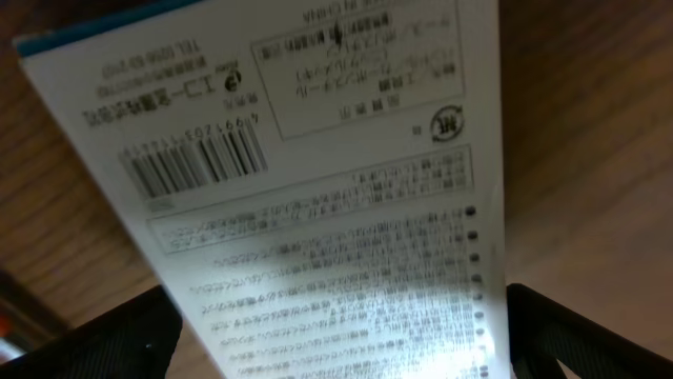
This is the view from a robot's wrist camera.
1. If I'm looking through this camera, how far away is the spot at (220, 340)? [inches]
3.3 in.
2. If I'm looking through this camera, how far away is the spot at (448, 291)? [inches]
3.0 in.
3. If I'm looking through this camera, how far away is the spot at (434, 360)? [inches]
3.5 in.
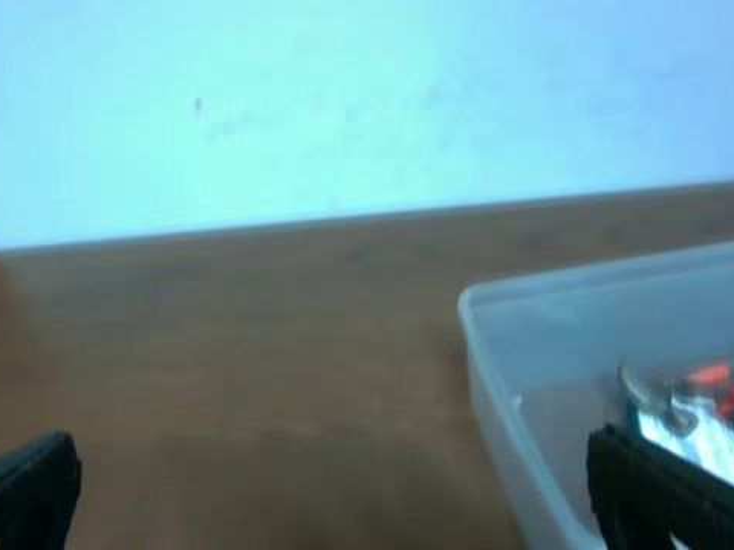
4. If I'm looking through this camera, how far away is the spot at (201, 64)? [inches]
21.9 in.
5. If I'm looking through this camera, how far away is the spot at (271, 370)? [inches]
16.8 in.
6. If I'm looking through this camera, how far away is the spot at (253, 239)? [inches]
24.7 in.
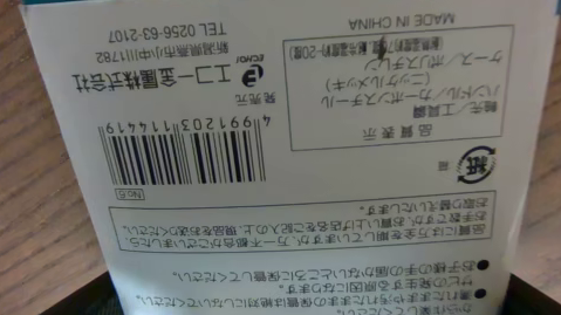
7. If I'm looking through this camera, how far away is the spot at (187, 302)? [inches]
2.8 in.
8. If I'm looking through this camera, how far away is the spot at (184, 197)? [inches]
2.5 in.
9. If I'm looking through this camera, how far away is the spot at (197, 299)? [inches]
2.8 in.
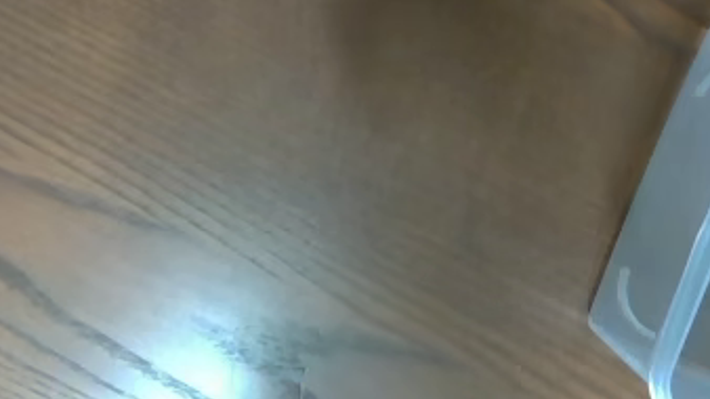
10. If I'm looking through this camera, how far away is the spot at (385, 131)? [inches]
13.1 in.
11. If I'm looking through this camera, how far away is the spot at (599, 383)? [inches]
13.5 in.
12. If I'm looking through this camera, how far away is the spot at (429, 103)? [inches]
13.0 in.
